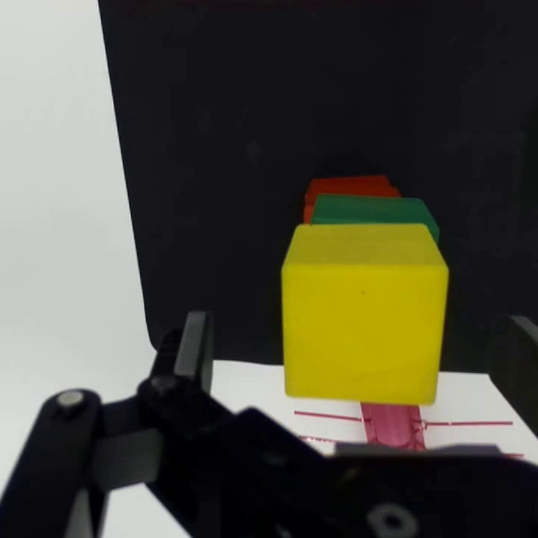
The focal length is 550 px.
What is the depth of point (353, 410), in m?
0.44
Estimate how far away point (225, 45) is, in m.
0.35
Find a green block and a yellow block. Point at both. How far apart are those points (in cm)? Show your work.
Green block: pixel (341, 208), depth: about 25.0 cm
Yellow block: pixel (365, 273), depth: about 16.5 cm
Offset in the image plane: about 3.0 cm
Depth offset = 25.0 - 16.5 = 8.5 cm
Distance = sqrt(offset in the image plane^2 + depth offset^2) = sqrt(3.0^2 + 8.5^2) = 9.0 cm
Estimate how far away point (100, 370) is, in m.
0.47
